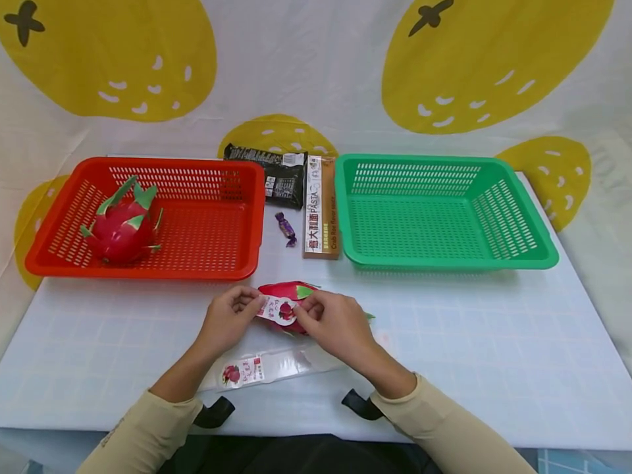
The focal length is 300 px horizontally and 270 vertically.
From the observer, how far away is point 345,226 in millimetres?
515

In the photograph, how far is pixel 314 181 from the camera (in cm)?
66.7

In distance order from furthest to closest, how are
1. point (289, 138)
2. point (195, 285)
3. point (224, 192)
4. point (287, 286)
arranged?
point (289, 138)
point (224, 192)
point (195, 285)
point (287, 286)

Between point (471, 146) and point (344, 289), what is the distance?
0.465m

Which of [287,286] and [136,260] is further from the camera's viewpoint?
[136,260]

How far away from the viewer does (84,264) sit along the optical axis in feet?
1.670

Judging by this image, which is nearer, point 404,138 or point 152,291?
point 152,291

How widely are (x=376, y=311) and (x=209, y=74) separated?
0.573m

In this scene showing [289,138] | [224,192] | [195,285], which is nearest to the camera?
[195,285]

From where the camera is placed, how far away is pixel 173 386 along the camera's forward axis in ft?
1.146

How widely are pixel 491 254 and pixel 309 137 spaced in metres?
0.461

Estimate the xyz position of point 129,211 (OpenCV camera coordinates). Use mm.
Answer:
(-323, -49, 502)

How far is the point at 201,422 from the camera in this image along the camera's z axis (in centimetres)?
37.4

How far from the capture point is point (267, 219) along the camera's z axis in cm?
63.8

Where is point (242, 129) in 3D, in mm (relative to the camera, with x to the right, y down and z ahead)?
(-163, -267, 667)

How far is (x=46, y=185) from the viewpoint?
1.661 feet

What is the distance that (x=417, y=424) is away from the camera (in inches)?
13.68

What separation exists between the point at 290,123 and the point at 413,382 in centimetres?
56.2

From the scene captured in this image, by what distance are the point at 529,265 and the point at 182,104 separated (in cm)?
72.9

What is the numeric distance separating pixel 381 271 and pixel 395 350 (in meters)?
0.156

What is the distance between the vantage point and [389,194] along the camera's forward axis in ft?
2.301

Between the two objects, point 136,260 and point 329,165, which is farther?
point 329,165

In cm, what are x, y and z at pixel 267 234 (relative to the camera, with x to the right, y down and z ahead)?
(-10.1, -0.7, 62.4)
